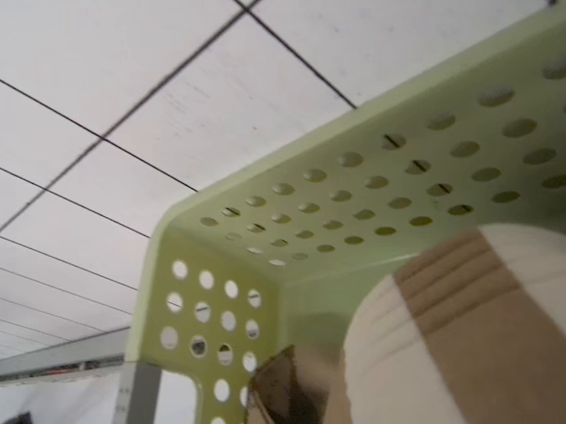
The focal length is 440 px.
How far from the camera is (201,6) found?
0.113 metres

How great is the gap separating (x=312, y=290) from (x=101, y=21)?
0.507 ft

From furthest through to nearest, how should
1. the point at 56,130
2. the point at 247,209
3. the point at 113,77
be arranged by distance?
the point at 247,209
the point at 56,130
the point at 113,77

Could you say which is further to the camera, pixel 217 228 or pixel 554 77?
pixel 217 228

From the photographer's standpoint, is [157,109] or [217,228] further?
[217,228]

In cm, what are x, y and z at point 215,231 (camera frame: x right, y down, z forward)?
(-3.3, 0.8, 20.1)

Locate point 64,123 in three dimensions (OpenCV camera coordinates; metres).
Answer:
(-0.084, -0.032, 0.153)

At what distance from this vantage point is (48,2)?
0.110 metres

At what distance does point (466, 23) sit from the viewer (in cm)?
11.9

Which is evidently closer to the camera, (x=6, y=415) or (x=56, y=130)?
(x=56, y=130)

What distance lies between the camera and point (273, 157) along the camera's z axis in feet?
0.536

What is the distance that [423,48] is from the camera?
12.5 cm

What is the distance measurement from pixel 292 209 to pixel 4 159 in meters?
0.127

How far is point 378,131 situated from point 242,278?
11.1 centimetres

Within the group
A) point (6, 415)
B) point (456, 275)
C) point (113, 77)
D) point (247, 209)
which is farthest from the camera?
point (6, 415)

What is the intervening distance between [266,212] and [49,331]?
0.355 metres

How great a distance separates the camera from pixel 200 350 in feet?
0.661

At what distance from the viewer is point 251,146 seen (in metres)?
0.162

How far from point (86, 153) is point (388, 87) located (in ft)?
0.383

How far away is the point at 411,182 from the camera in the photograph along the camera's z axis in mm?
159

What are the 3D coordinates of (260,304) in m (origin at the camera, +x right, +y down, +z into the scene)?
(-0.013, 0.044, 0.228)

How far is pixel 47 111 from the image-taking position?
148 millimetres

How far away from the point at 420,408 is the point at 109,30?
0.385ft
